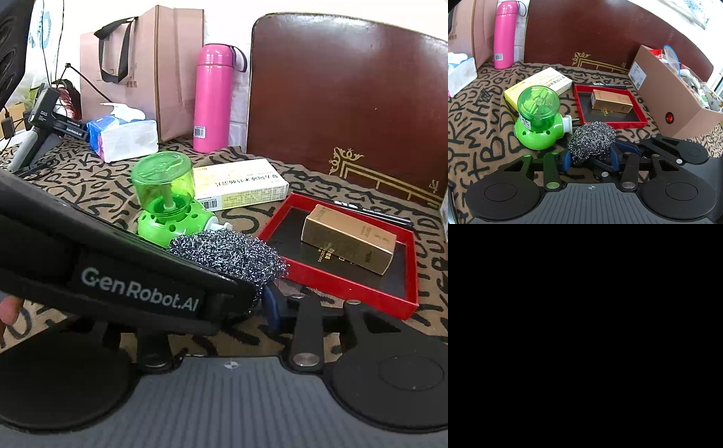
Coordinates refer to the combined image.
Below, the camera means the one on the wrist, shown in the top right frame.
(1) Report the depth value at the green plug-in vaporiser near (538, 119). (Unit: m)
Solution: Somewhere near 0.116 m.
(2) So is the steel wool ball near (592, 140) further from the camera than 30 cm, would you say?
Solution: No.
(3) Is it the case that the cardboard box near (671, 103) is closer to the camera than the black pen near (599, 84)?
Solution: Yes.
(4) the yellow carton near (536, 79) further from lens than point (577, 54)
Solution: No.
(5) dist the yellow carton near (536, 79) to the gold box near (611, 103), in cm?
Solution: The distance is about 15.3 cm.
